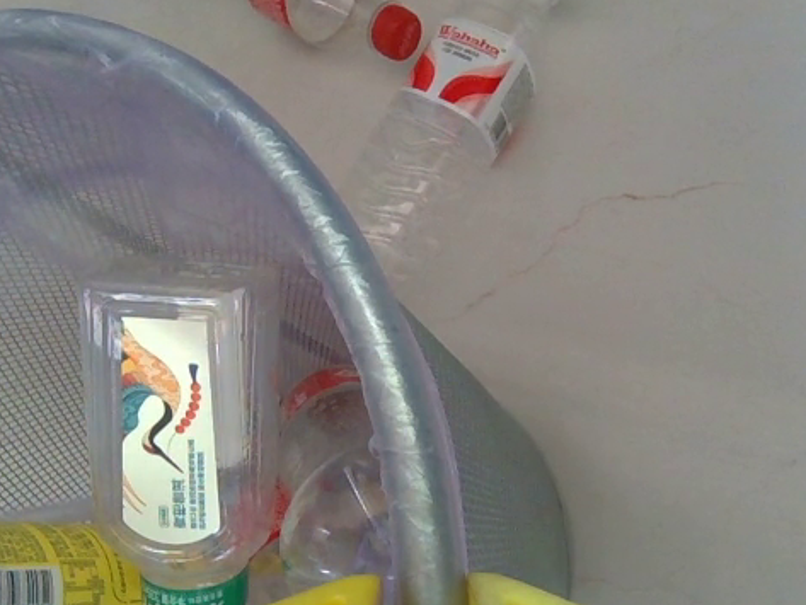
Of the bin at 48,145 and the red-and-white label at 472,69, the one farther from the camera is the red-and-white label.
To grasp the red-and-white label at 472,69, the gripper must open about 6.5 cm.
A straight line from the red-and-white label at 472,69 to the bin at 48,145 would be 24.1 cm long.
